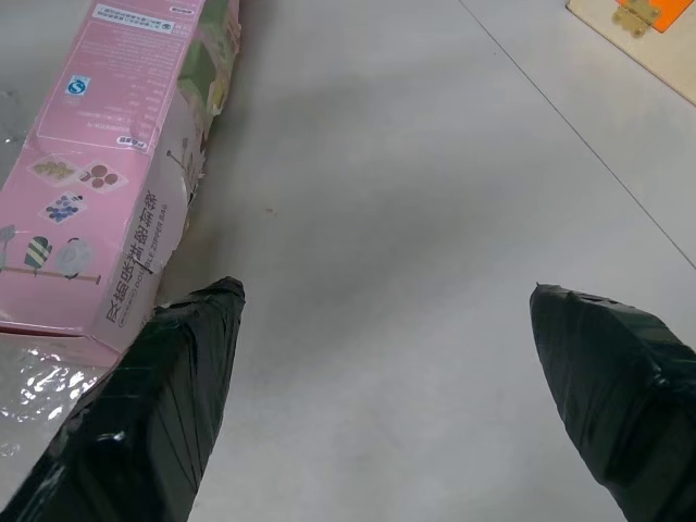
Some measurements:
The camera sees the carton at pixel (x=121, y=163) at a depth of 172mm.
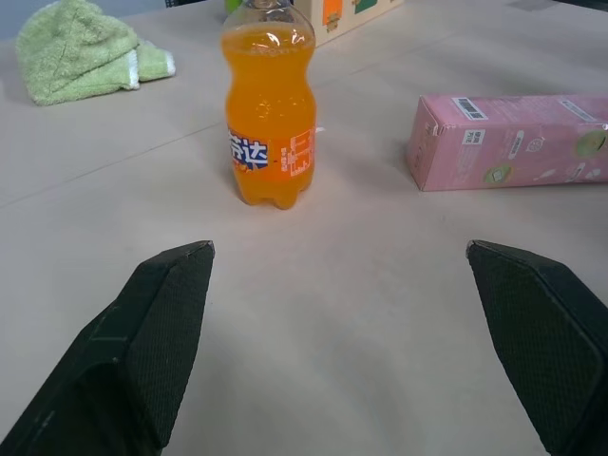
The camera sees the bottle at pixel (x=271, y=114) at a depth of 214mm.
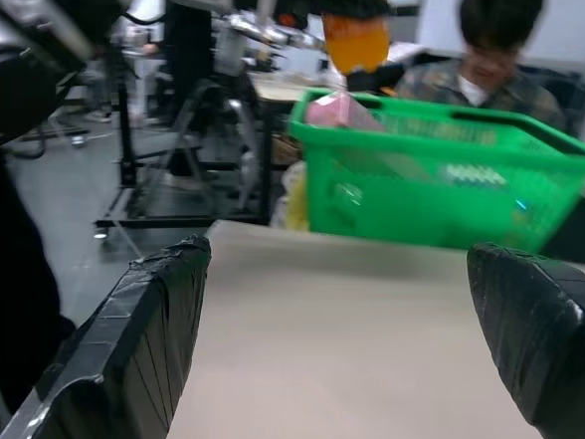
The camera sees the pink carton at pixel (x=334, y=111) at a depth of 519mm.
